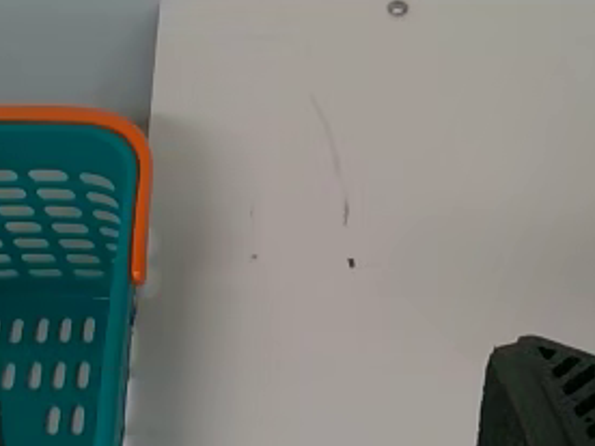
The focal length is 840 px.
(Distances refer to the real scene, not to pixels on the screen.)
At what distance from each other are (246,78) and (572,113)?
21.6 cm

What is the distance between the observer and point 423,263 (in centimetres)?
49.8

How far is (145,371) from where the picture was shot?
468mm

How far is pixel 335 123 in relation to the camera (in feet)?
1.816

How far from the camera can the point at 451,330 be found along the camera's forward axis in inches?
18.74

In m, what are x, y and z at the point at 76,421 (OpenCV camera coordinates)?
(-0.154, 0.139, 0.579)

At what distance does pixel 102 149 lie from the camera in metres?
0.509

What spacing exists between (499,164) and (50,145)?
0.279 meters

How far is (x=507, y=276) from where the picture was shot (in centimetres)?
49.2

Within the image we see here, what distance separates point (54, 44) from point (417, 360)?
38.0 cm

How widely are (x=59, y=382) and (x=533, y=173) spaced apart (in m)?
0.358

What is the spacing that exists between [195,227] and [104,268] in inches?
4.68

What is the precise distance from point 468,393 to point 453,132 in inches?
6.95

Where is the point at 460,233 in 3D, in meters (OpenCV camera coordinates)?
(0.098, 0.007, 0.509)

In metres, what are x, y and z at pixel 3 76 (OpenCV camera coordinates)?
(-0.236, -0.116, 0.682)

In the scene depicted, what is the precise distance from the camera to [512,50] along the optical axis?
1.906ft

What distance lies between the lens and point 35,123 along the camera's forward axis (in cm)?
50.8

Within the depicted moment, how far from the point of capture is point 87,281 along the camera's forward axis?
62.0 centimetres
